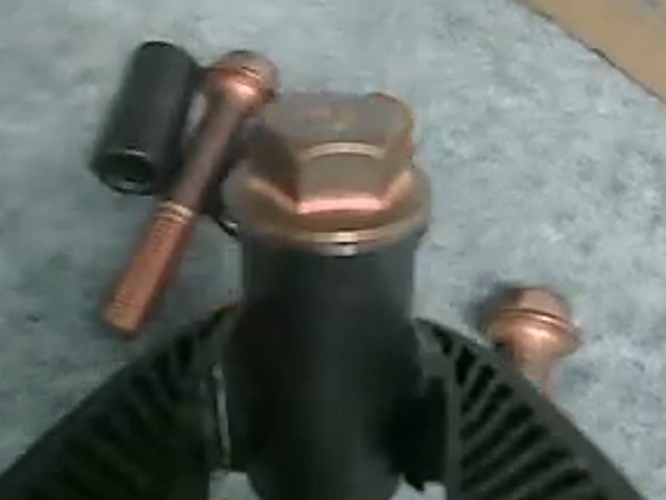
### Distance from camera to the spot at (109, 321) minus distance to the copper bolt @ (328, 183): what is it? Use a full sentence.
The additional distance from the camera to the spot at (109, 321), beyond the copper bolt @ (328, 183), is 116 mm.

### distance camera the black sleeve @ (316, 360)
Tell me briefly.
The black sleeve @ (316, 360) is at a depth of 110 mm.

### Guess how far the spot at (58, 312) is from the lens. Use a full sentence.
The camera sees the spot at (58, 312) at a depth of 227 mm.

### Range to the spot at (33, 399)? Use a full sentence.
The range from the camera to the spot at (33, 399) is 216 mm.

### Could you figure out which of the spot at (473, 286) and the spot at (561, 485) is farther away? Use a full sentence.
Checking the spot at (473, 286) against the spot at (561, 485), the farther from the camera turns out to be the spot at (473, 286).

### What's the depth of the spot at (326, 273) in this frame? Tell me briefly.
The spot at (326, 273) is at a depth of 106 mm.

### how far away is the spot at (31, 482) from the camera in this shot
Tell me briefly.
The spot at (31, 482) sits 95 mm from the camera.

